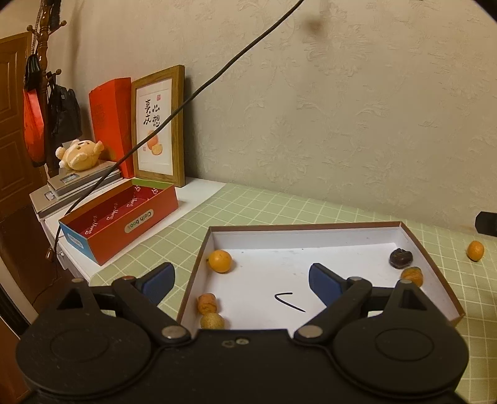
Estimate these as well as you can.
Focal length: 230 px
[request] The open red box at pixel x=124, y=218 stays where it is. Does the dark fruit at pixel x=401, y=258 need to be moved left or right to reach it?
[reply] Left.
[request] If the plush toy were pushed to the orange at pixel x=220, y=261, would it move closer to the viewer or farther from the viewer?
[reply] Closer.
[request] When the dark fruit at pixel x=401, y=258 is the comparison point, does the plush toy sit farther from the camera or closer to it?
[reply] Farther.
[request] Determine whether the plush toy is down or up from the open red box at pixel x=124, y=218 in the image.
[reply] Up.
